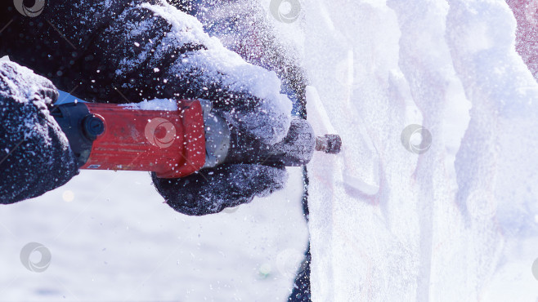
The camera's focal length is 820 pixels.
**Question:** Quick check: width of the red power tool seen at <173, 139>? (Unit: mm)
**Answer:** It measures about 86 mm.

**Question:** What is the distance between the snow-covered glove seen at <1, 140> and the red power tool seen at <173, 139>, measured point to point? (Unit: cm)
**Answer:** About 21.9 cm apart.

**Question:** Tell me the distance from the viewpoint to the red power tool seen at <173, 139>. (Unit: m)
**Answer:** Somewhere near 0.944 m.

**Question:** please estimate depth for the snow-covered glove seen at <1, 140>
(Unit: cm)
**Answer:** Roughly 79.8 cm.

